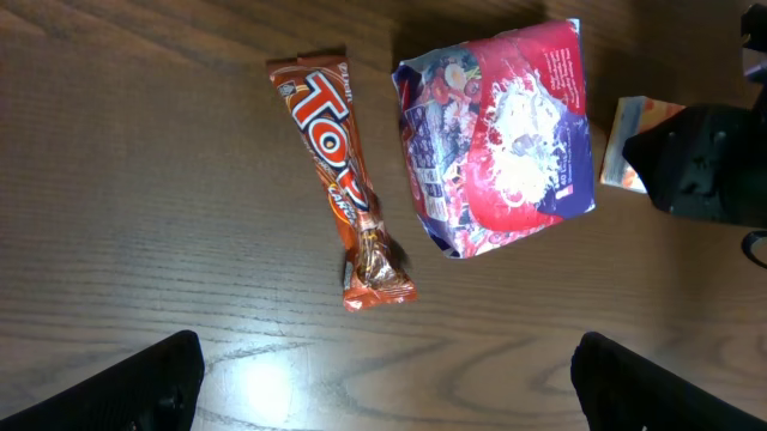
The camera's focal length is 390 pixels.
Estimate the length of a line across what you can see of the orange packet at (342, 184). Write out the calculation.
Real span ≈ 17.0 cm
Edges: (305, 58), (378, 303)
Apparent span = √((378 − 305)² + (303 − 58)²) = 256 px
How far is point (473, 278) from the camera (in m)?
0.322
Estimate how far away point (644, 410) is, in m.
0.070
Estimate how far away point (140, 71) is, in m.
0.225
